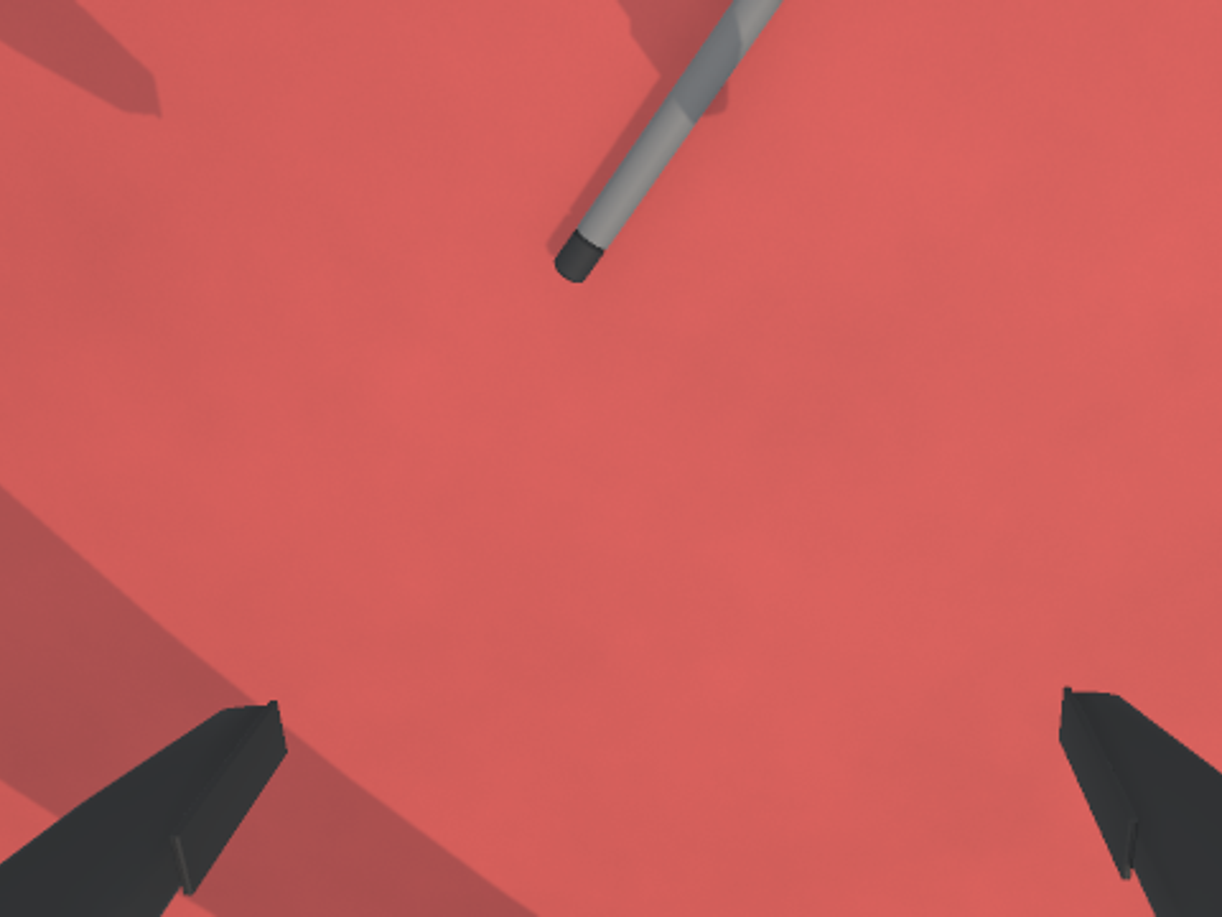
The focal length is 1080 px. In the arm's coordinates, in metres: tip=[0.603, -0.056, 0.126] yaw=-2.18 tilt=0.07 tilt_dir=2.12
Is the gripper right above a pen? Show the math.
Pen: at (663, 136)
Spot straight below the gripper: (721, 385)
Gap right in the picture ≈ -0.008 m
Gap up in the picture ≈ 0.050 m
Picture right, in the arm's axes = (cos(yaw), sin(yaw)) = (cos(-2.18), sin(-2.18)) = (-0.572, -0.820)
Picture up, in the arm's axes = (-sin(yaw), cos(yaw)) = (0.820, -0.572)
Move = gap right × picture right + gap up × picture up = -0.008 × (-0.572, -0.820) + 0.050 × (0.820, -0.572) = (0.046, -0.022) m
Target = tip + move = (0.603, -0.056) + (0.046, -0.022) = (0.649, -0.078) m
Length of the move = √(0.046² + (-0.022)²) = 0.051 m
Lined up (within 0.02 m)? 0.051 ≥ 0.02, so no
